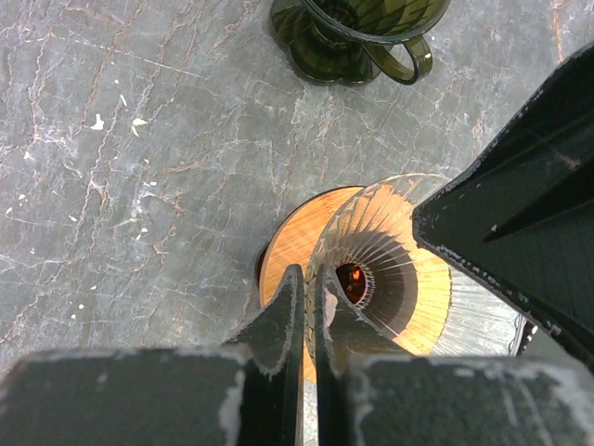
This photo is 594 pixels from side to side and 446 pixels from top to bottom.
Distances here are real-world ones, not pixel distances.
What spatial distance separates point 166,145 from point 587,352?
10.30 inches

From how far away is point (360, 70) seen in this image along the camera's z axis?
29.7 centimetres

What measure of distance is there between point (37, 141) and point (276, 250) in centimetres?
18.2

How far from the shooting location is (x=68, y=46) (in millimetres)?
268

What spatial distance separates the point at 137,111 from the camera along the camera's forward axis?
27.4cm

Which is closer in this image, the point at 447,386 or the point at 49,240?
the point at 447,386

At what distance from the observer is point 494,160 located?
0.107 meters

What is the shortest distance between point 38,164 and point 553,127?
28.1 cm

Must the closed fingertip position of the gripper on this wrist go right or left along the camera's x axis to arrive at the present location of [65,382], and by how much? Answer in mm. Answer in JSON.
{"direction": "left", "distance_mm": 24}

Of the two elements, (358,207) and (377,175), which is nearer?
(358,207)

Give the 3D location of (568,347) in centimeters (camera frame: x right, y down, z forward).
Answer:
(4.9, 2.2, 7.0)

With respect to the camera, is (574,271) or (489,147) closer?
(574,271)

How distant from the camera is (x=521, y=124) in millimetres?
96

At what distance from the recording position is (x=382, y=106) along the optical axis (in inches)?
12.12

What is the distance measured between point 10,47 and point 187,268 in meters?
0.179

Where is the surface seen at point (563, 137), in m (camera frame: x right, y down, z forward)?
(0.064, -0.020, 0.092)

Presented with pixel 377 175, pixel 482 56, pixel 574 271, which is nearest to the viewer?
pixel 574 271

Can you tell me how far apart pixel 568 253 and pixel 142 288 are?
24.6 cm

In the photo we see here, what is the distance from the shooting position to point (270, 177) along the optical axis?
0.944 feet

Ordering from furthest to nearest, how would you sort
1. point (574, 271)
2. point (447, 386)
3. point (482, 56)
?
point (482, 56)
point (574, 271)
point (447, 386)

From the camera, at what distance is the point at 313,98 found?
0.976 ft

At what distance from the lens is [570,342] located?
70 mm

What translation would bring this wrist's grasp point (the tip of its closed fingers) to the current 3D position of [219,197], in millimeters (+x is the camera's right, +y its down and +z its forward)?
(-58, -37, 131)

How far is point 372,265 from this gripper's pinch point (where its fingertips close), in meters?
0.065

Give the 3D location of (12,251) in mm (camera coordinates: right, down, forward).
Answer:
(-175, 17, 254)

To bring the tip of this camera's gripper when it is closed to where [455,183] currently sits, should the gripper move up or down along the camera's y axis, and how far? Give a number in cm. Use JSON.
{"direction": "up", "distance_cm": 3.1}

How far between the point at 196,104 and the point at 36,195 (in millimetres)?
116
